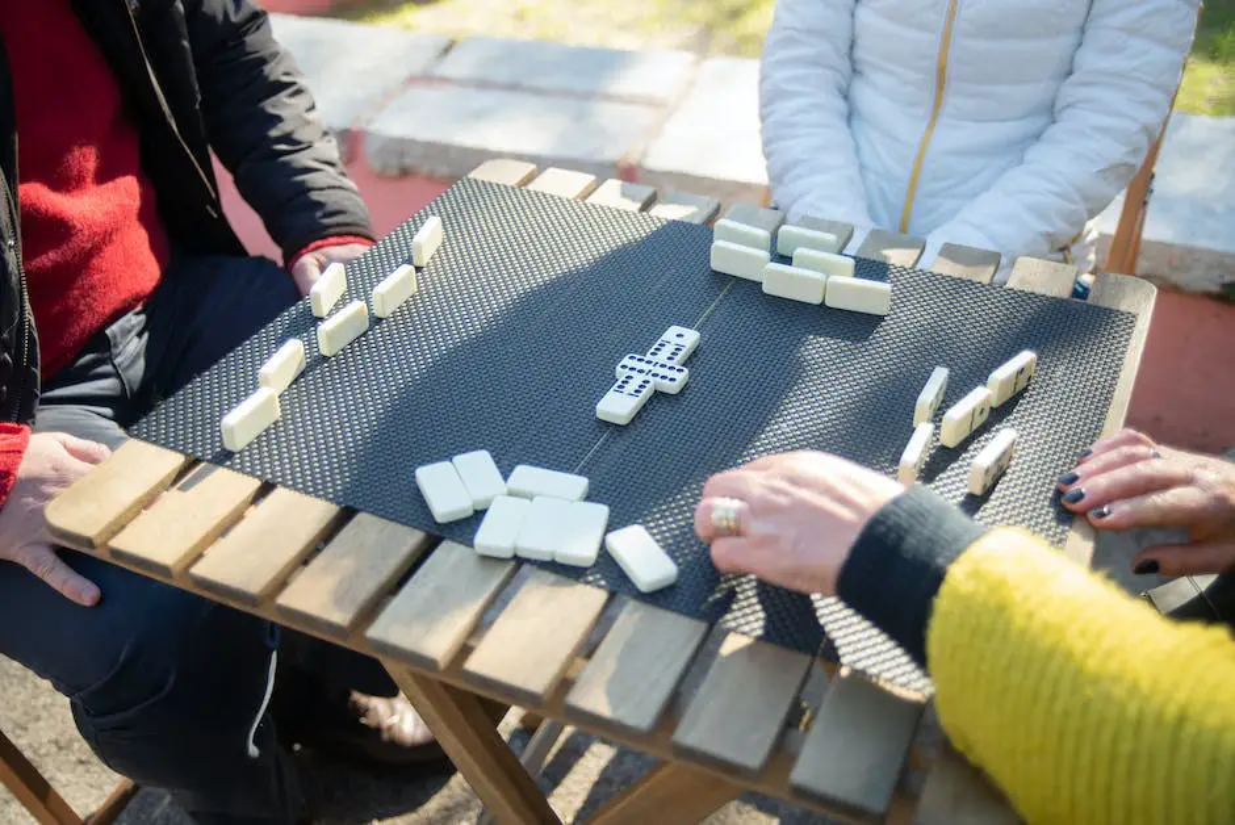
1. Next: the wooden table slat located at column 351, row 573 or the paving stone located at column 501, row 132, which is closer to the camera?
It looks like the wooden table slat is nearer.
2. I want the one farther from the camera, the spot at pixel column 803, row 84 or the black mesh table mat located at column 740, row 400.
It's the spot at pixel column 803, row 84.
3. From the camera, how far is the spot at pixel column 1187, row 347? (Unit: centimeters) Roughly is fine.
Roughly 182 centimeters.
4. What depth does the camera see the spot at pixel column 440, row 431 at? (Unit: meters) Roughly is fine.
It's about 1.10 meters away.
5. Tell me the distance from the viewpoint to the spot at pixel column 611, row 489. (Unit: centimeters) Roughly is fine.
Close to 106 centimeters.
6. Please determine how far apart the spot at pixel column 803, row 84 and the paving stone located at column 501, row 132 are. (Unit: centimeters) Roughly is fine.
Somewhere around 57 centimeters.
